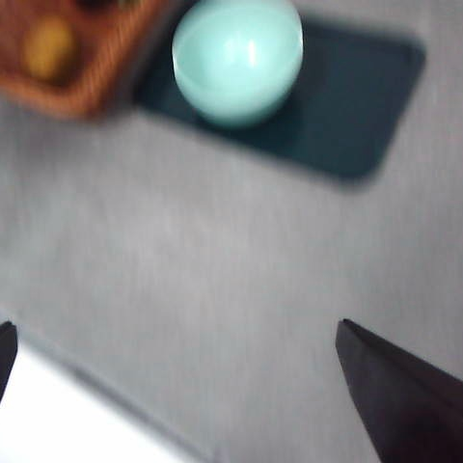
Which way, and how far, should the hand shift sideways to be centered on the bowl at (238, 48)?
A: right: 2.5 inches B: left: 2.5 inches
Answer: A
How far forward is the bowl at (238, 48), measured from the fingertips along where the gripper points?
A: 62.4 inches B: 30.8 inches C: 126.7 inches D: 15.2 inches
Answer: D
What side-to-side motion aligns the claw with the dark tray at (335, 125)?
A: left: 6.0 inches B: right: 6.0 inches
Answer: B
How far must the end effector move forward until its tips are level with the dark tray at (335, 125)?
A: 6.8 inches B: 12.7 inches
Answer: B
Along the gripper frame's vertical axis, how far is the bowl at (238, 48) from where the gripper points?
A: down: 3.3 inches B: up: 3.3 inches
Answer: B
